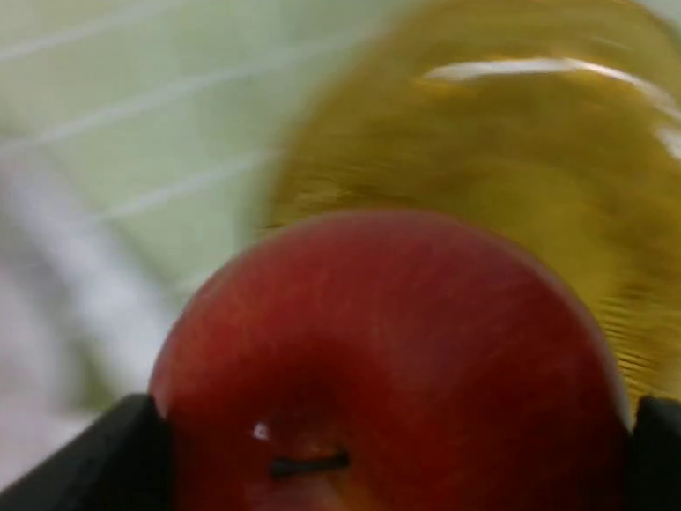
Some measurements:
**Question:** Point 258,366 is how far from the camera?
[a] 5.0 cm [b] 1.0 cm [c] 2.3 cm [d] 10.8 cm
**Answer:** [d] 10.8 cm

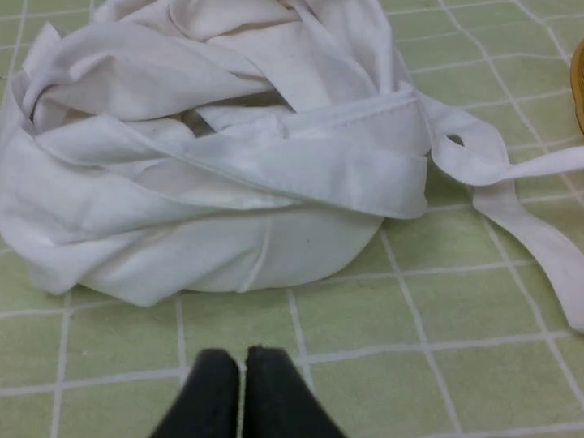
**Question:** Point 106,434 is how far from the camera?
[a] 12.5 cm [b] 25.6 cm
**Answer:** [b] 25.6 cm

